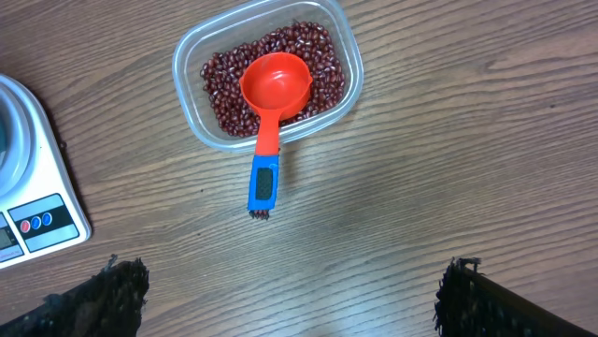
Query: If I'm looking through this camera, how far away is the red scoop at (x=275, y=84) in inches? Digits only.
Result: 12
Query: What's the camera depth reading for point (x=137, y=110) in inches? Digits only.
Result: 14
Query: Can you tell how far point (x=453, y=36) is from the camera in inches? Digits only.
Result: 12
